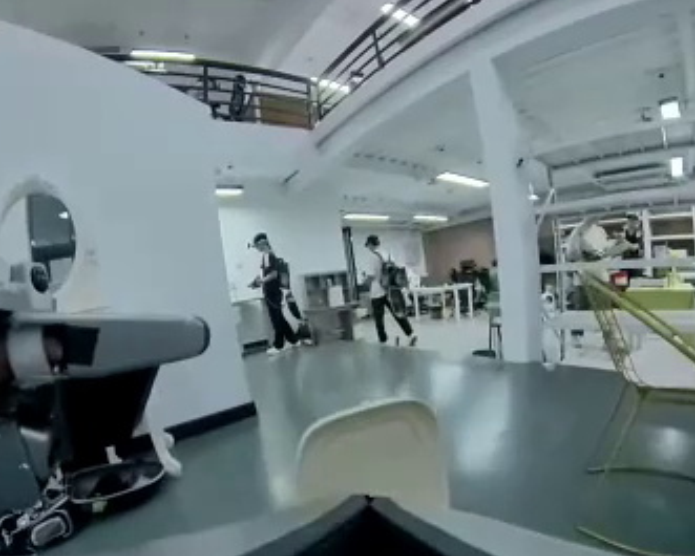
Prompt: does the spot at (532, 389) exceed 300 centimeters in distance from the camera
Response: no

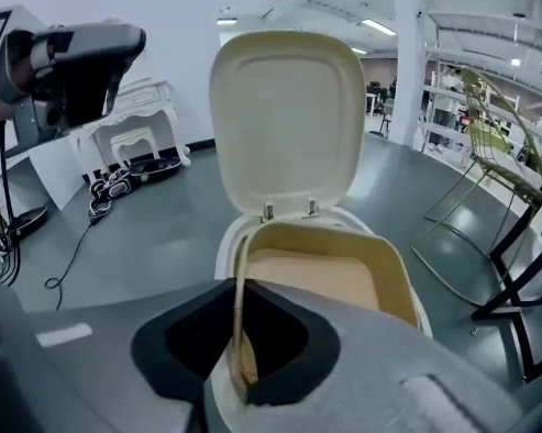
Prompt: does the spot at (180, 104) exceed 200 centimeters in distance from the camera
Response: no

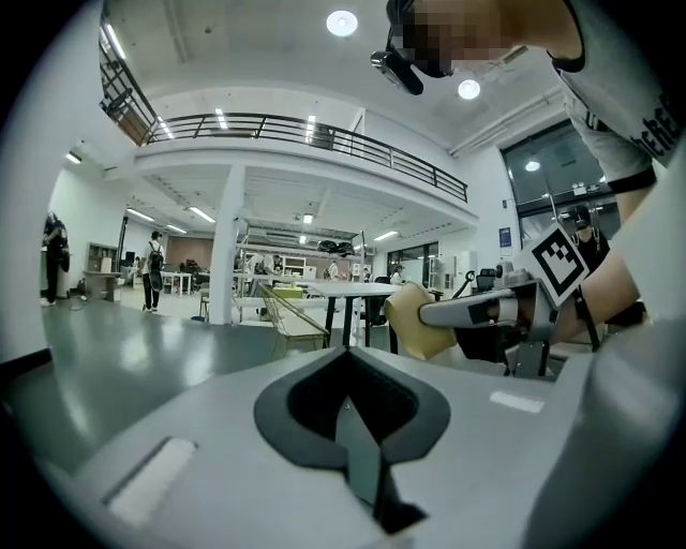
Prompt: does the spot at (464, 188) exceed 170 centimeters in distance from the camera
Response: yes

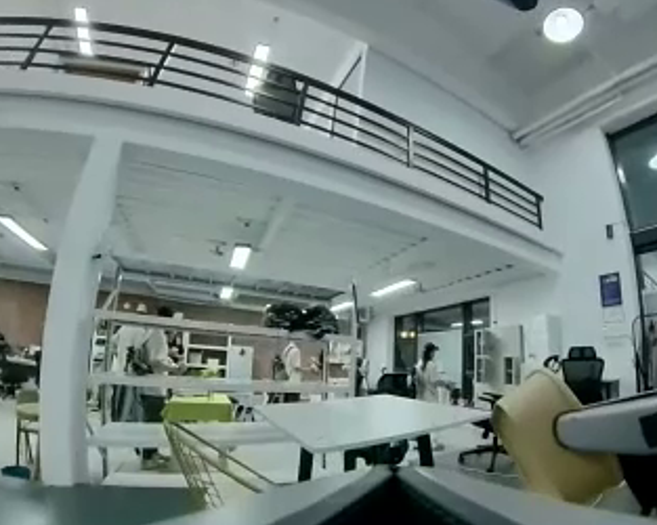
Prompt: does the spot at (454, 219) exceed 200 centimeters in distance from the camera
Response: yes

